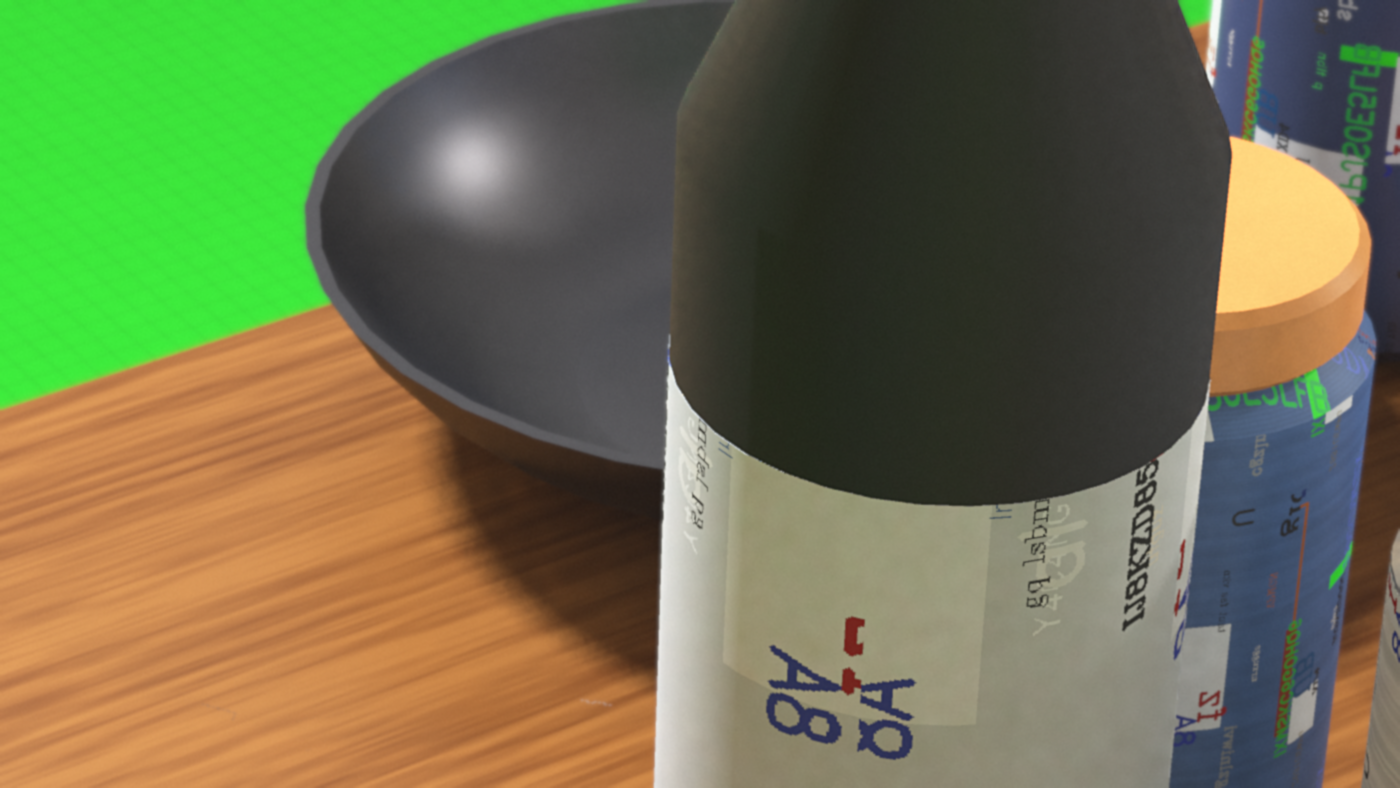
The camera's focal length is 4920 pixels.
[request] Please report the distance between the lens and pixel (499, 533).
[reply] about 91.9 cm
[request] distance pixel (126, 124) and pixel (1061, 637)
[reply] about 205.4 cm
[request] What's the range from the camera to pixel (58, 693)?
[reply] about 87.2 cm
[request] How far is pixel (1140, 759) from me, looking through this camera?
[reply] about 70.1 cm
